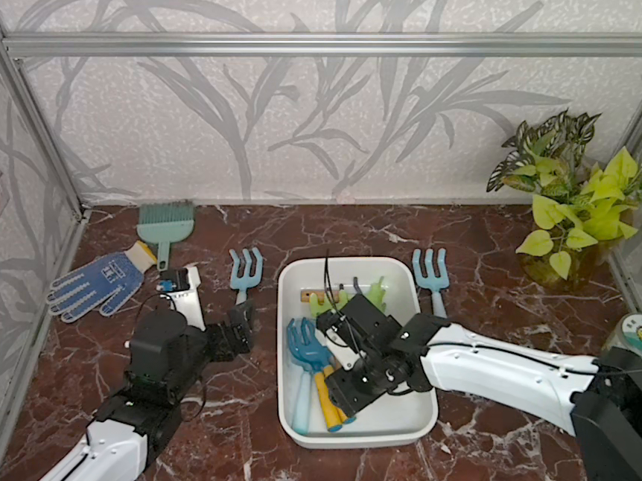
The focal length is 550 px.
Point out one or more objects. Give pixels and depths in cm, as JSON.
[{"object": "potted green plant", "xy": [579, 206], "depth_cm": 91.1}, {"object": "blue dotted work glove", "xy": [115, 277], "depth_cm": 109.9}]
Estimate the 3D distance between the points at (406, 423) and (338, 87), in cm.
62.9
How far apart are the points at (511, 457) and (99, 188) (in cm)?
99.8
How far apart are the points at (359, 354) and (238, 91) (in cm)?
59.5
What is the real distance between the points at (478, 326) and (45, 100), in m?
0.936
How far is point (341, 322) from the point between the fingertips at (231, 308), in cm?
21.0
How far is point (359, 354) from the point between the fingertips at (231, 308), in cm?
23.2
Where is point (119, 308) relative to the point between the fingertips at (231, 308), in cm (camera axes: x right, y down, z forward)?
-24.7, 2.2, 20.5
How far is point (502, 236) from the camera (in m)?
1.178
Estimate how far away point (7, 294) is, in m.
1.013
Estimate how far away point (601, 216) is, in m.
0.882
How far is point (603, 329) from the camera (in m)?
1.027
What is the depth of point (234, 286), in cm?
108.2
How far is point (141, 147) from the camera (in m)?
1.161
